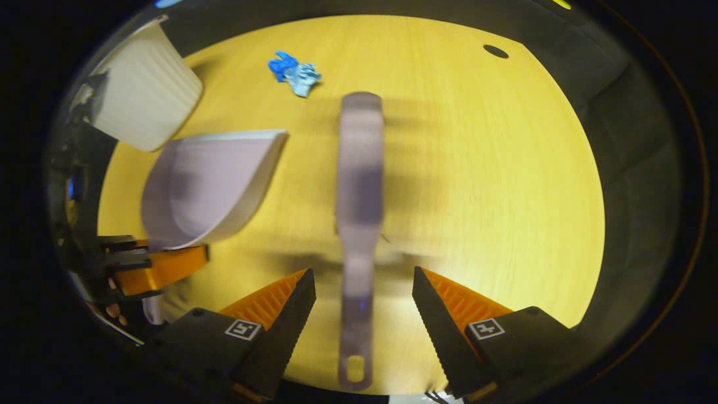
distant one of the point at (256, 99), the point at (519, 211):
point at (256, 99)
the table located at (497, 170) camera depth (cm):
19
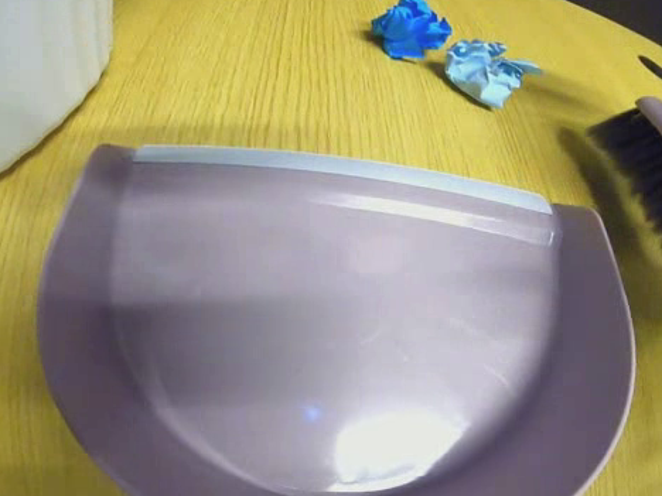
distant one of the point at (451, 380), the point at (337, 24):
point at (337, 24)
the pale lilac dustpan located at (340, 324) camera depth (cm):
16
